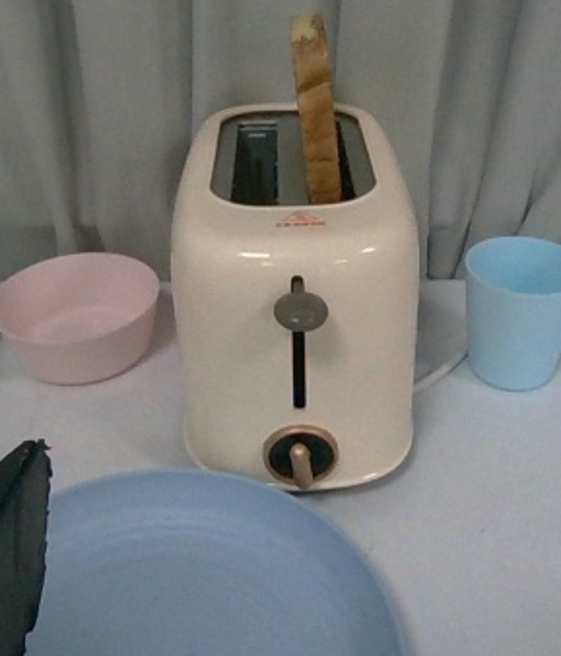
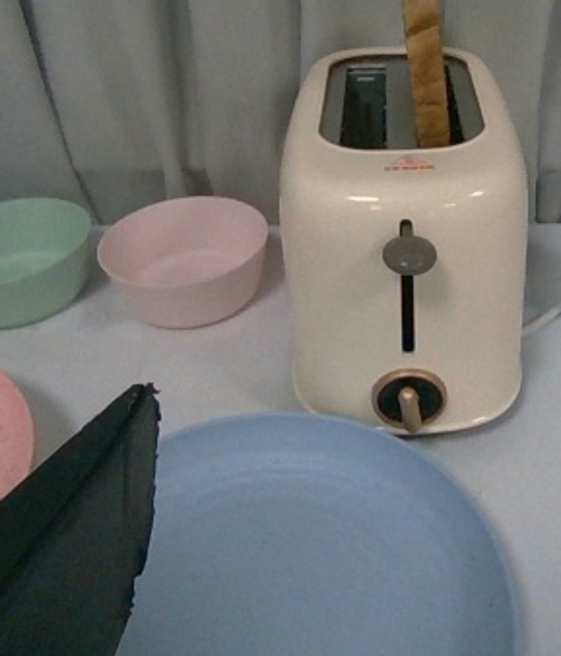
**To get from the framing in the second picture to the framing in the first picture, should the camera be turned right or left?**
right

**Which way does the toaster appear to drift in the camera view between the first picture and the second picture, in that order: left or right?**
right

